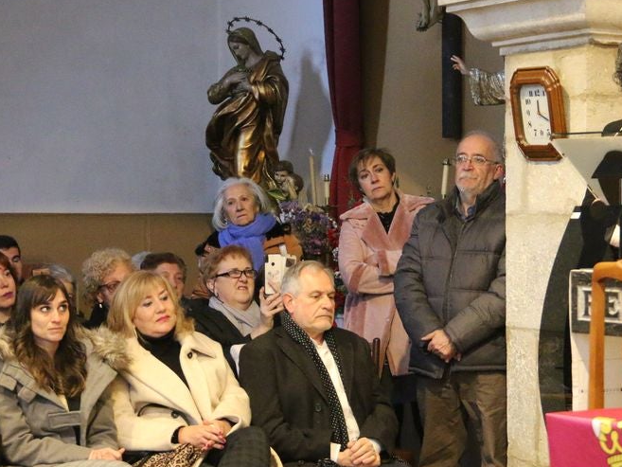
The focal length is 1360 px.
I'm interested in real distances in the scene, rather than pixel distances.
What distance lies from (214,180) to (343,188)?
6.89 ft

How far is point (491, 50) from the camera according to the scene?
727 centimetres

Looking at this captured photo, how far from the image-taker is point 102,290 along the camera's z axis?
5.40m

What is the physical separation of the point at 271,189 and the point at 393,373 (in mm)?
3166

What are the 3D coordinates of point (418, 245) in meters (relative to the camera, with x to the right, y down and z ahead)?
(0.40, 0.05, 5.03)

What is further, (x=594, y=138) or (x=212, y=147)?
(x=212, y=147)

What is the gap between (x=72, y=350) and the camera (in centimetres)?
438

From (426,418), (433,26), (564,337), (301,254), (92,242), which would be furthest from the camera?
(92,242)

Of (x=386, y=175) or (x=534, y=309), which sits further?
(x=386, y=175)

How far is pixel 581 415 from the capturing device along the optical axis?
2394mm

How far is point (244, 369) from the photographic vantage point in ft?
14.6

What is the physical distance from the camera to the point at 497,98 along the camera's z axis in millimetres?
6931

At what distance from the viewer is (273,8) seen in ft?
31.1

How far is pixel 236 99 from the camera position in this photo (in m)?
8.73

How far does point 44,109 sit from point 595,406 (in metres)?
7.20

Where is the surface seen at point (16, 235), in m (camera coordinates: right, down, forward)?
(-1.98, 0.01, 9.32)

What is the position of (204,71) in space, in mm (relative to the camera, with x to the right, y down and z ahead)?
(-779, -1183, 10034)

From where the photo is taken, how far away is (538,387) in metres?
4.46

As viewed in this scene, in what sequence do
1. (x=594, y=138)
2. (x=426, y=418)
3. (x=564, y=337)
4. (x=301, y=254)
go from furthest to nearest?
(x=301, y=254)
(x=426, y=418)
(x=564, y=337)
(x=594, y=138)

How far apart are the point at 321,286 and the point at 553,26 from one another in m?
1.13

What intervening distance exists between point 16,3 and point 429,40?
3.08 metres

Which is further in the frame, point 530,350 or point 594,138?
point 530,350

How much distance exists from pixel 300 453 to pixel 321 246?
242 centimetres
